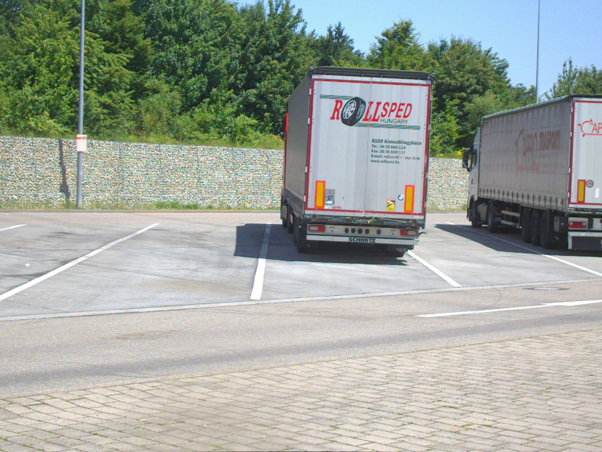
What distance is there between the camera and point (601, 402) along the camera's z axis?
29.9ft

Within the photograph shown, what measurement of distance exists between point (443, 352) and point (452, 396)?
2.22 meters

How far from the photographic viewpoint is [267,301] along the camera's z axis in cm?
1896

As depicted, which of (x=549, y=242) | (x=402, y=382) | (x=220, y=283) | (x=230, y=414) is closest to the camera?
(x=230, y=414)

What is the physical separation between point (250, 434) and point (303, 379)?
209 cm

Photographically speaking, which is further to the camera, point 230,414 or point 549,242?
point 549,242

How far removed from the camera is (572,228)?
33.2 m

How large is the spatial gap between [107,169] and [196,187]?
447 cm

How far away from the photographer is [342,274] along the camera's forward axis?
78.8 feet

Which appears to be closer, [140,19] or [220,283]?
[220,283]

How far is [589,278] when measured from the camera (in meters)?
25.3

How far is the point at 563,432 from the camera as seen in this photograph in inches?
316

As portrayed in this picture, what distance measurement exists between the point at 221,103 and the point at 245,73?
82.7 inches

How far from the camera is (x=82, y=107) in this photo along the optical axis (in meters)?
51.6

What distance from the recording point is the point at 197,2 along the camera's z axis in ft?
190

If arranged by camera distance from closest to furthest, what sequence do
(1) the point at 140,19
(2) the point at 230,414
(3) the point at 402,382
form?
(2) the point at 230,414 → (3) the point at 402,382 → (1) the point at 140,19

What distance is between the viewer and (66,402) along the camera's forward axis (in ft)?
27.5

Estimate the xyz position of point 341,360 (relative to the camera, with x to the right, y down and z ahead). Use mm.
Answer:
(368, 1212, 11754)

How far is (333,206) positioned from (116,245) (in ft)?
17.7

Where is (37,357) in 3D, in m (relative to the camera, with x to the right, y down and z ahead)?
(-2.40, 1.19, 11.72)

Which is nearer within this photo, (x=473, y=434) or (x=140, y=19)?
(x=473, y=434)

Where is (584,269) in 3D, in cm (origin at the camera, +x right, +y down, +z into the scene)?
(604, 93, 2759)

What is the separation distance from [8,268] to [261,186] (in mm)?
33207
